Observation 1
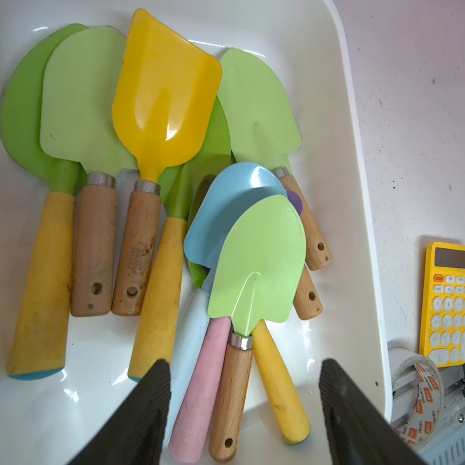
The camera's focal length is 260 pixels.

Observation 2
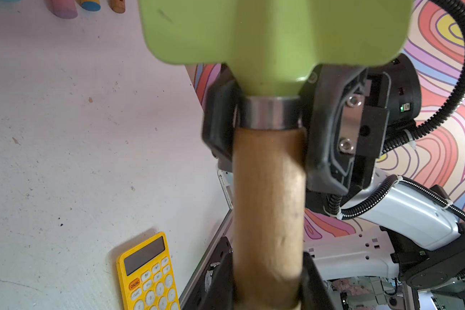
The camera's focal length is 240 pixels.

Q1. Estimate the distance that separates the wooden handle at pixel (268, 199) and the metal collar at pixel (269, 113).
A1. 0.023m

